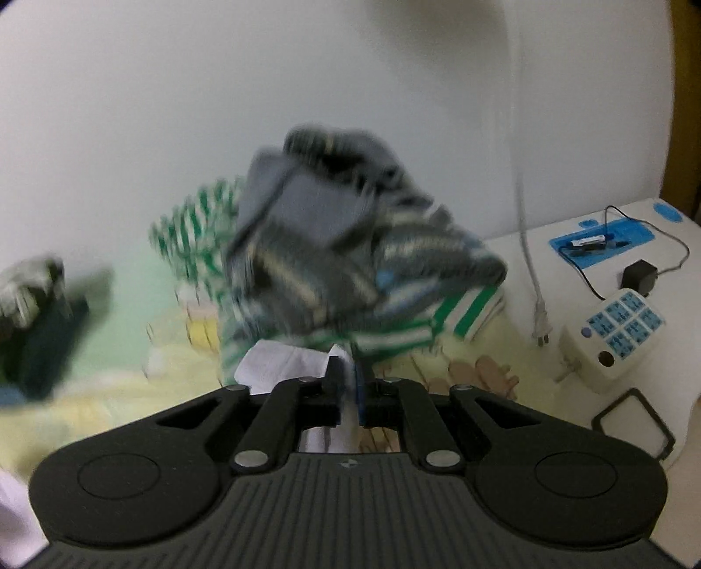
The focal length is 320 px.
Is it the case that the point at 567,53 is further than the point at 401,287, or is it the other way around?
the point at 567,53

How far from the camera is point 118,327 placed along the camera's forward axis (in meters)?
0.323

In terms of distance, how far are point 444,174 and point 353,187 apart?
10.24 inches

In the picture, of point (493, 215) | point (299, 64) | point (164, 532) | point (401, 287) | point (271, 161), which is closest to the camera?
point (164, 532)

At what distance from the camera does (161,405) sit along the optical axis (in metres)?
0.229

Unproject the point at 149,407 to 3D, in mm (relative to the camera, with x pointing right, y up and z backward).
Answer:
(-169, -104, -229)

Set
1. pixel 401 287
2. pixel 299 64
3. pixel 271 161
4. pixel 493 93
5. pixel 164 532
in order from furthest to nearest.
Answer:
1. pixel 493 93
2. pixel 299 64
3. pixel 271 161
4. pixel 401 287
5. pixel 164 532

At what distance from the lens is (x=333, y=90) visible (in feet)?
1.204

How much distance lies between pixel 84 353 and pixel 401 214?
0.398 meters

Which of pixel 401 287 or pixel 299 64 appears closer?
pixel 401 287

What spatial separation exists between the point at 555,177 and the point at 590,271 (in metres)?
0.200

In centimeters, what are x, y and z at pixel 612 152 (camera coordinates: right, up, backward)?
(59.8, 30.1, -50.8)

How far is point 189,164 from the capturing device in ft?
1.237

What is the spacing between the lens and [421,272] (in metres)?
0.254

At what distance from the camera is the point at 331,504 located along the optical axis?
46mm

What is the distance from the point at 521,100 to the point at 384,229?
383 mm

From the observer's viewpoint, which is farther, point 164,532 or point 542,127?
point 542,127

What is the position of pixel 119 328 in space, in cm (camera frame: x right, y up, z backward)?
(-27.5, -5.1, -32.3)

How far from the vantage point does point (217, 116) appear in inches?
13.89

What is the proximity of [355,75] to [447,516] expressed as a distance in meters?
0.445

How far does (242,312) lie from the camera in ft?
0.771

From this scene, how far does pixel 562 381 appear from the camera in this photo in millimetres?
304

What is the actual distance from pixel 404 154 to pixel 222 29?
305mm
